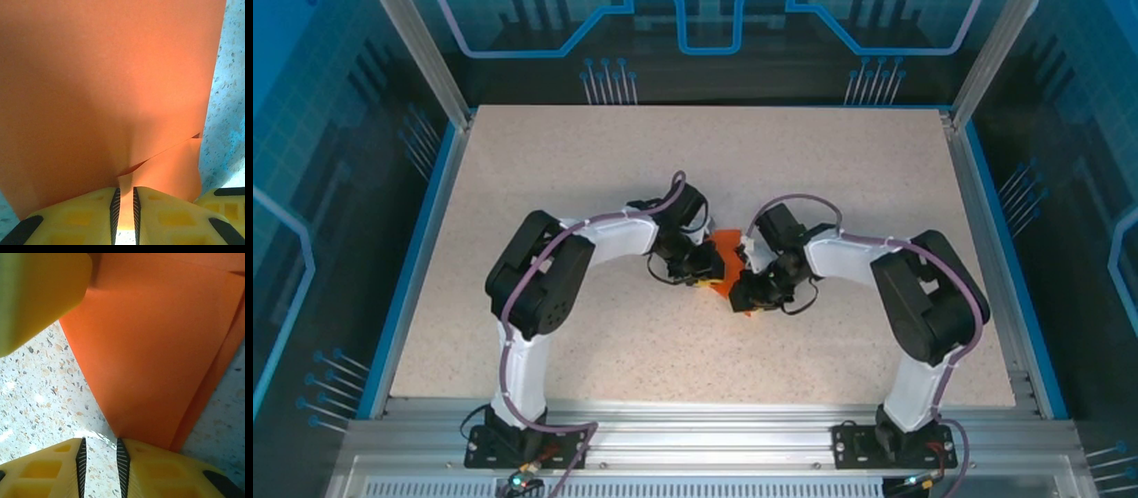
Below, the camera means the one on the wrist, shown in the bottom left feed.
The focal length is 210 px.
Getting the TCP in line with the paper @ (159, 345) takes 18 millimeters right and 48 millimeters up.
